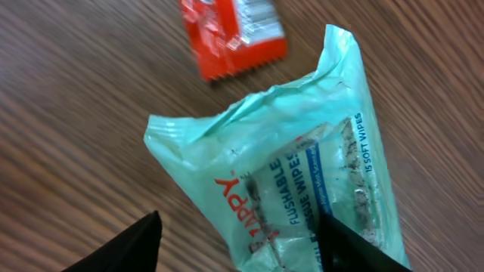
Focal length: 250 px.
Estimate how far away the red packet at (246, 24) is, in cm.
9.0
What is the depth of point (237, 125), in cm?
8.6
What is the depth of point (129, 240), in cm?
7.1
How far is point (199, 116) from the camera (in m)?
0.10
